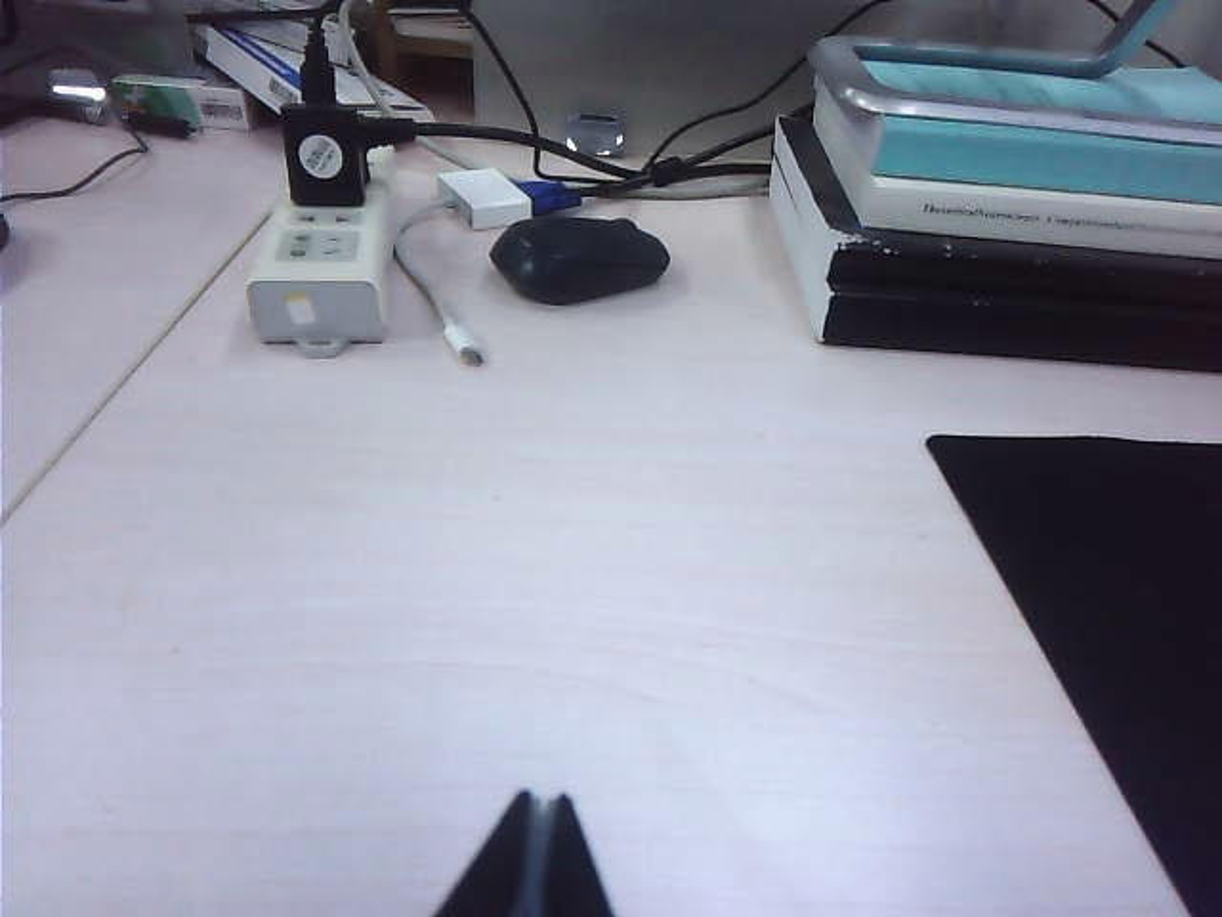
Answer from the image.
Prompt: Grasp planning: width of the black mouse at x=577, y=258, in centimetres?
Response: 4.5 centimetres

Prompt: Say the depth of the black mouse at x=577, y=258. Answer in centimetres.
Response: 44.0 centimetres

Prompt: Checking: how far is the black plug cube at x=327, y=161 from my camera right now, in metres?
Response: 0.428 metres

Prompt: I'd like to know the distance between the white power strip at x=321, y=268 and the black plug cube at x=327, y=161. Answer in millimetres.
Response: 77 millimetres

